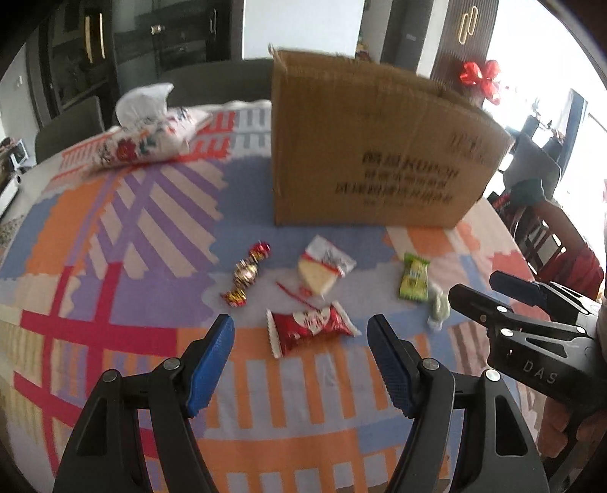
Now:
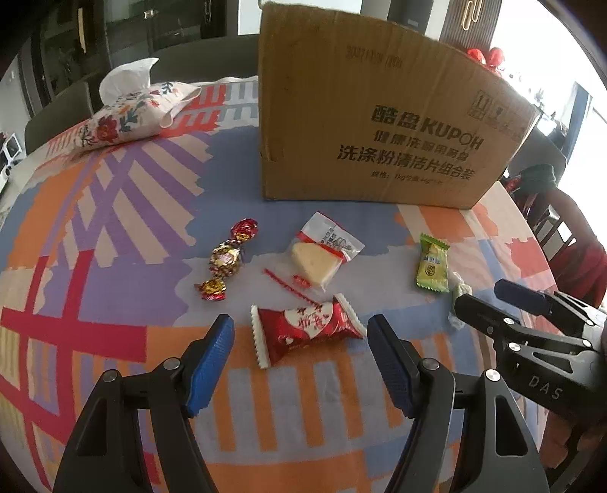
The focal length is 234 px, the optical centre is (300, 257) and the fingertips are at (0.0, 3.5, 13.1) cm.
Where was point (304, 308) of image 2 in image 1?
[308, 312]
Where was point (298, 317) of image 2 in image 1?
[303, 318]
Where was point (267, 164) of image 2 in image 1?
[278, 197]
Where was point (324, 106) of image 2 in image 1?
[324, 153]
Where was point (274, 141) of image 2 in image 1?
[283, 180]
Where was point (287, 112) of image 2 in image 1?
[295, 159]
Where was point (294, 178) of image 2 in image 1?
[300, 208]
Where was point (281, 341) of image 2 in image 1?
[291, 337]
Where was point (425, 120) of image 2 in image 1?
[406, 159]
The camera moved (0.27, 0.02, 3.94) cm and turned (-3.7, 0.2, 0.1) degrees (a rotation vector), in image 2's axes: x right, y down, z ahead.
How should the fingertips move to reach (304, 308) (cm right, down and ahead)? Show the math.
Match in image 1: (308, 312)
Lens distortion: small
Corrected for the turn = (308, 312) rotated by (3.7, -0.2, -0.1) degrees = (307, 296)
Parallax in y = 296 - 308 = -12 px
Pixels from centre = 296 - 257 = 39 px
Depth = (focal length * move down - pixels from centre * move ahead) / parallax = (234 * 0.02 - 39 * 3.94) / (-12) = (4.68 - 153.66) / (-12) = -148.98 / (-12) = 12.4 cm
Right of the camera = (x - centre x) * depth / focal length = (304 - 300) * 12.4 / 234 = 0.2 cm
Down from the camera = (y - centre y) * depth / focal length = (308 - 257) * 12.4 / 234 = 2.7 cm
Offset = (right, down, depth) - fingertips = (0.2, 2.7, 12.4) - (0.0, 3.5, 13.1) = (0.2, -0.8, -0.7) cm
Between the fingers? yes
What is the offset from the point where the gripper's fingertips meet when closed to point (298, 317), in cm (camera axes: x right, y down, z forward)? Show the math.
Match in image 1: (303, 318)
Lens distortion: small
Corrected for the turn = (303, 318) rotated by (3.7, -0.2, -0.1) degrees = (302, 302)
Parallax in y = 302 - 317 = -15 px
Pixels from centre = 302 - 257 = 45 px
Depth = (focal length * move down - pixels from centre * move ahead) / parallax = (234 * 0.02 - 45 * 3.94) / (-15) = (4.68 - 177.3) / (-15) = -172.62 / (-15) = 11.5 cm
Right of the camera = (x - centre x) * depth / focal length = (298 - 300) * 11.5 / 234 = -0.1 cm
Down from the camera = (y - centre y) * depth / focal length = (317 - 257) * 11.5 / 234 = 2.9 cm
Offset = (right, down, depth) - fingertips = (-0.1, 2.9, 11.5) - (0.0, 3.5, 13.1) = (-0.1, -0.6, -1.6) cm
Between the fingers? yes
